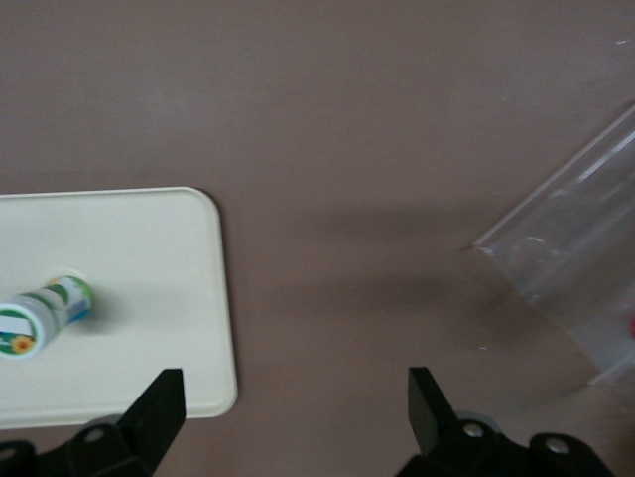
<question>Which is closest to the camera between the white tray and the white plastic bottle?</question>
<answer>It looks like the white plastic bottle is nearer.</answer>
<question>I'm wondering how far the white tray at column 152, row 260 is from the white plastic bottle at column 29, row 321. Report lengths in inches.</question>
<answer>Approximately 4.7 inches.</answer>
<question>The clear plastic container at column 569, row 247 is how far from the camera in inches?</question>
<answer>Approximately 16.7 inches.</answer>
